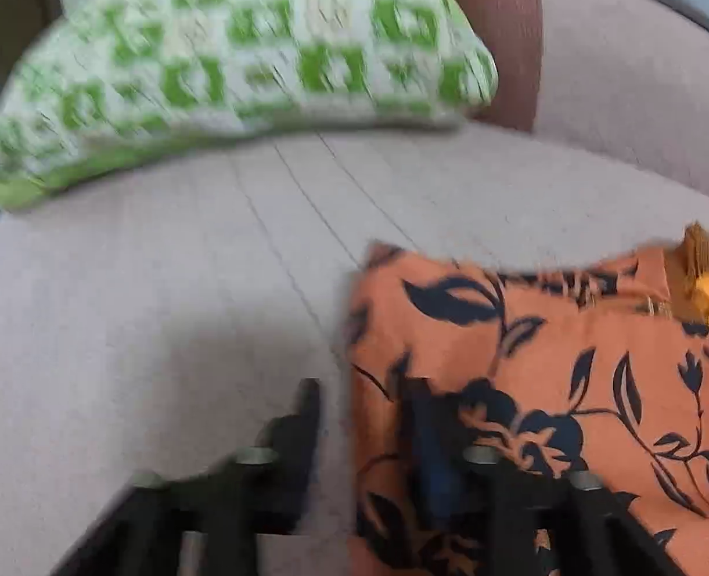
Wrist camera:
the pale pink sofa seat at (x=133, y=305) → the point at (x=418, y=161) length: 232 mm
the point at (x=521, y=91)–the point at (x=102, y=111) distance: 386 mm
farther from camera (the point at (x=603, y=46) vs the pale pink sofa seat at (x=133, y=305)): the point at (x=603, y=46)
